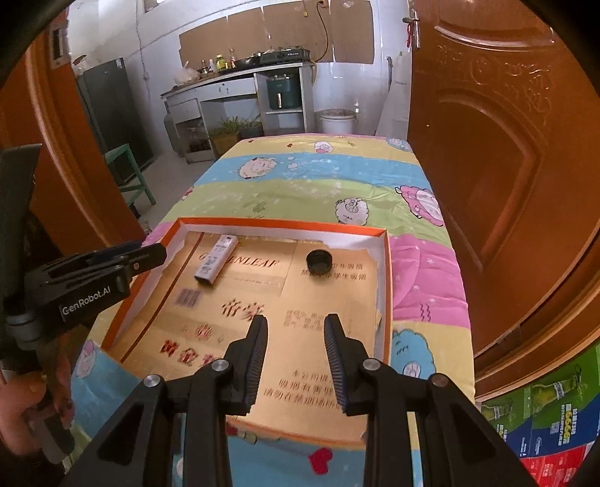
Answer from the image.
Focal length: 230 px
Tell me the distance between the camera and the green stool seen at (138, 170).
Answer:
approximately 1257 millimetres
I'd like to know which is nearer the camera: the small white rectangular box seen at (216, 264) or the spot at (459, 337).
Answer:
the spot at (459, 337)
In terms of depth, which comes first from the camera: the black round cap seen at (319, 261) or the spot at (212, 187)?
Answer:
the black round cap seen at (319, 261)
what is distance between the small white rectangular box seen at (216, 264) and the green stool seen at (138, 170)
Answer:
approximately 1574 millimetres
